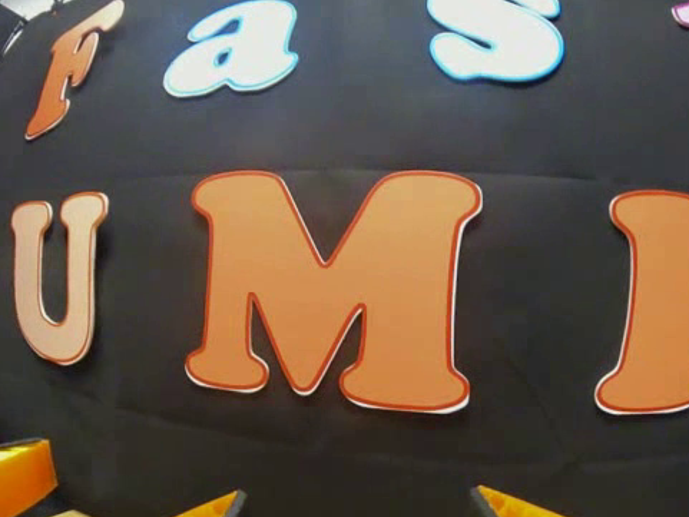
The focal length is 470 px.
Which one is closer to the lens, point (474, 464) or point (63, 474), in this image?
Point (474, 464).
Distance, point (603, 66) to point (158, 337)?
Approx. 68.0 cm.
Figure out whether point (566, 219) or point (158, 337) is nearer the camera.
Point (566, 219).
